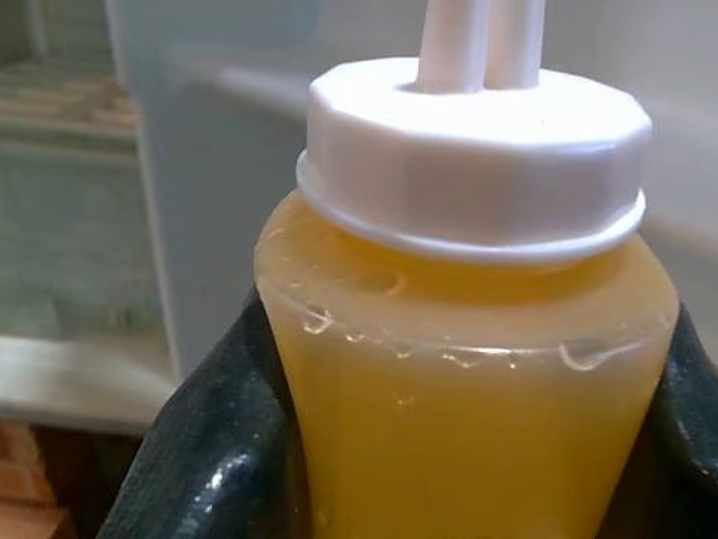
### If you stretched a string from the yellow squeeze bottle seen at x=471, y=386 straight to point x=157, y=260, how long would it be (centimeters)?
~26.1cm

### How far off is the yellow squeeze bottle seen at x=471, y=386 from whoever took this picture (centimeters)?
5.4cm, roughly.

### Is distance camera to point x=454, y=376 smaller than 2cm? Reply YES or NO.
NO

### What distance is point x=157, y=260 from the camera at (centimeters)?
Depth: 29.2cm.

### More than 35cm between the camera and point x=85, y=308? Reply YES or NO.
YES

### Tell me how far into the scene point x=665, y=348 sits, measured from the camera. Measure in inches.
Estimated at 2.3in.

